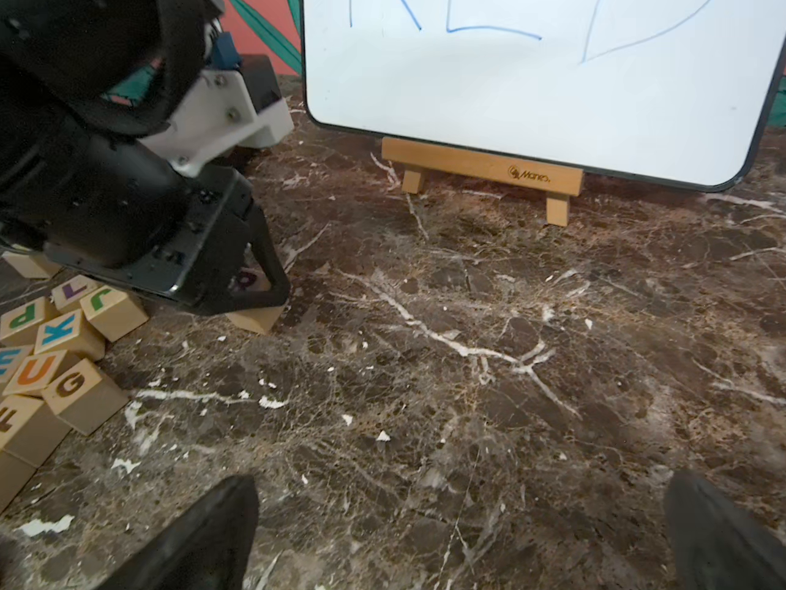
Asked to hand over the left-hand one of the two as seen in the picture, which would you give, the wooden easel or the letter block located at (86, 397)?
The letter block

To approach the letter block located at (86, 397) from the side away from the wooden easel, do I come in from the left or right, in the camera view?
Left

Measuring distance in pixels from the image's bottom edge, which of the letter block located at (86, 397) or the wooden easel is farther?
The wooden easel

